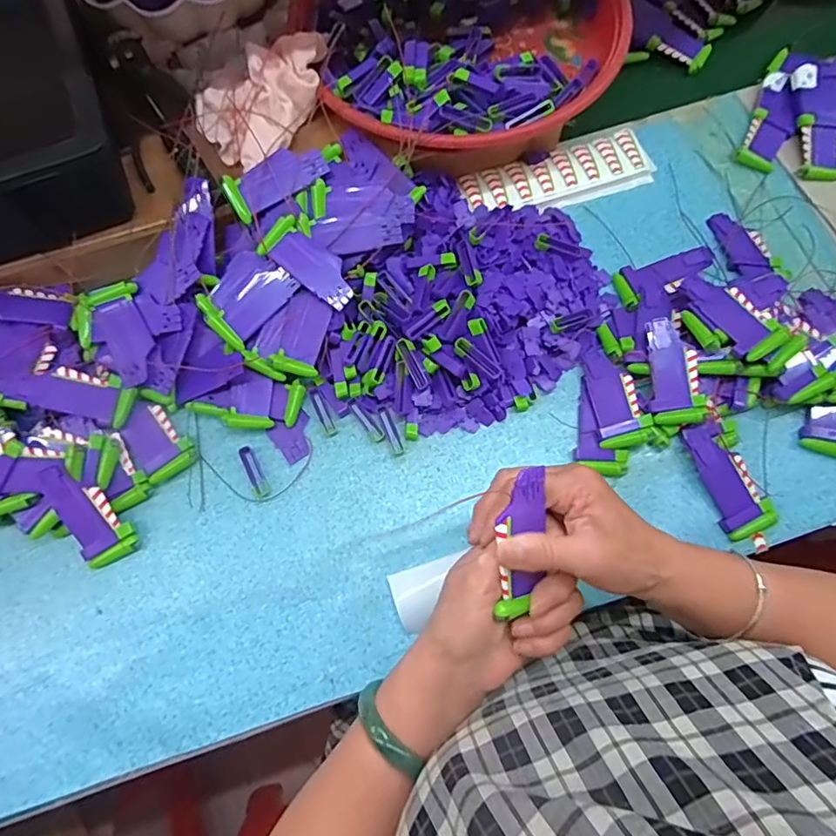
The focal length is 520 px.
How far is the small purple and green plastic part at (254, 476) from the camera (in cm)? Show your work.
Endpoints: (243, 446), (266, 498)
Real span ≈ 4.9 cm
Span in the image = √((266 - 243)² + (498 - 446)²) = 57 px
Distance from the camera = focal length × real span / span in the image = 520 × 4.9 / 57 = 44.7 cm
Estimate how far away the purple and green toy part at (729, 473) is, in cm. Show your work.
Endpoints: (705, 421), (755, 534)
Real span ≈ 10.3 cm
Span in the image = √((755 - 705)² + (534 - 421)²) = 124 px
Distance from the camera = focal length × real span / span in the image = 520 × 10.3 / 124 = 43.2 cm
